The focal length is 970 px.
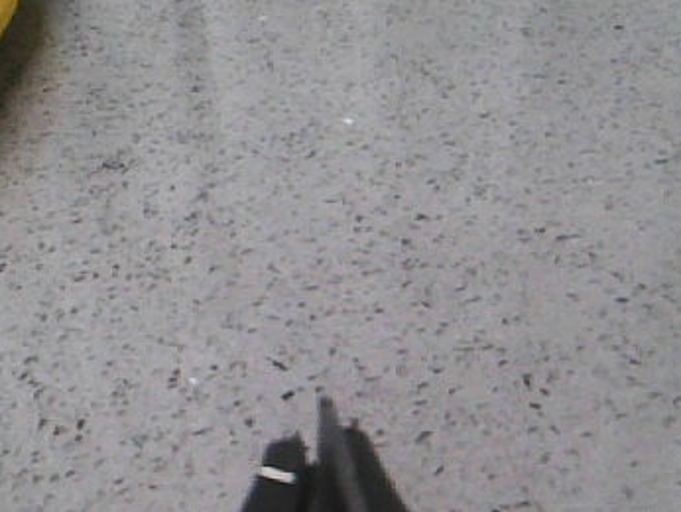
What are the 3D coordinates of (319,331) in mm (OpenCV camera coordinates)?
(-4, 16, 202)

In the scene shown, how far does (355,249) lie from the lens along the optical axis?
22.5 centimetres

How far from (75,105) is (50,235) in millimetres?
68

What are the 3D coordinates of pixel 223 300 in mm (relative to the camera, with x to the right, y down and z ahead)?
(-26, 10, 211)

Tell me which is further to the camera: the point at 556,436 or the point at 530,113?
the point at 530,113

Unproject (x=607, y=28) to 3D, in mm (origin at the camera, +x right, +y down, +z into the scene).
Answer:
(85, -73, 315)

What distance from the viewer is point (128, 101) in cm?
28.8

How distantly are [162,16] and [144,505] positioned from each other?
0.216 metres

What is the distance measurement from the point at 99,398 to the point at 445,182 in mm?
104

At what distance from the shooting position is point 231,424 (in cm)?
18.2

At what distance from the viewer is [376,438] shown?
0.585 feet

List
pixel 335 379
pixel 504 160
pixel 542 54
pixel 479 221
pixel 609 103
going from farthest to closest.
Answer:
pixel 542 54, pixel 609 103, pixel 504 160, pixel 479 221, pixel 335 379

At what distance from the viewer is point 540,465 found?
6.78 inches

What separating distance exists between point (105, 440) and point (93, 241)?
2.58 inches

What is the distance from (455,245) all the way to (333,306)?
3.5 cm

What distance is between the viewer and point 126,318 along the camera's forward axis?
20.8cm

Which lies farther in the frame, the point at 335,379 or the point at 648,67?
the point at 648,67

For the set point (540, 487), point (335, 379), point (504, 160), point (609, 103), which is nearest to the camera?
point (540, 487)

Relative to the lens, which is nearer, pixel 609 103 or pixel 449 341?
pixel 449 341

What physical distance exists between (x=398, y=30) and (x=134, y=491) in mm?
199

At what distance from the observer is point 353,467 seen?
10.3cm

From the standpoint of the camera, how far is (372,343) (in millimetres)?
199

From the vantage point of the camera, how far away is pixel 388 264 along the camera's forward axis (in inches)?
8.65
